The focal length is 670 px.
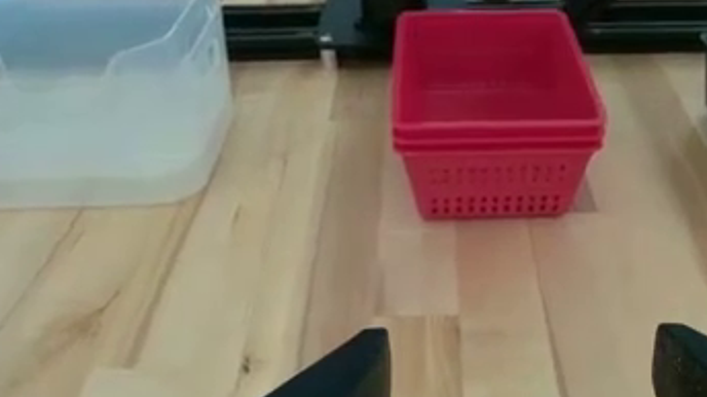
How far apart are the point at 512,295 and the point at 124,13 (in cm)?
33.7

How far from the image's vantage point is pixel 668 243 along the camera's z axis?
35.7 centimetres

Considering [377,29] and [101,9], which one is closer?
[101,9]

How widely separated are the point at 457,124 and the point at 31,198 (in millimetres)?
261

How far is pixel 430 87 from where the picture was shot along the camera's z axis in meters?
0.492

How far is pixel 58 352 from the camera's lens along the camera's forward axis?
342mm

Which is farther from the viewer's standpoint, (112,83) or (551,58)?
(551,58)

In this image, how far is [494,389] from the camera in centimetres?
29.3

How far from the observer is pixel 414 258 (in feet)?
1.213

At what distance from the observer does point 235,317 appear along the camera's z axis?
0.348 meters

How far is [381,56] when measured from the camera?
0.557 m

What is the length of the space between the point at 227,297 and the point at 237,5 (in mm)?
353

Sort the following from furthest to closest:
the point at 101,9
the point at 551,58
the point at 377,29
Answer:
the point at 377,29 → the point at 101,9 → the point at 551,58

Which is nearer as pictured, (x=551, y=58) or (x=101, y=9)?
(x=551, y=58)

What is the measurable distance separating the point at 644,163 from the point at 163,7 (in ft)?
1.130

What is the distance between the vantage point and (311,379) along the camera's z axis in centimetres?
8.5

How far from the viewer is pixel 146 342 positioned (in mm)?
340

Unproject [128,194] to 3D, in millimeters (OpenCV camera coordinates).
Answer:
(-133, -2, 427)

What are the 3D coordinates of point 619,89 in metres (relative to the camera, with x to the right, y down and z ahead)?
(0.207, -0.085, 0.498)

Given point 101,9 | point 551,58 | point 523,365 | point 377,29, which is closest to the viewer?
point 523,365

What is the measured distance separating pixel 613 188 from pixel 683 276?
3.31 inches

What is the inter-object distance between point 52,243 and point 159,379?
13.3 centimetres

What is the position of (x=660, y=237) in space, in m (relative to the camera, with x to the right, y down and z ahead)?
(0.177, 0.022, 0.361)
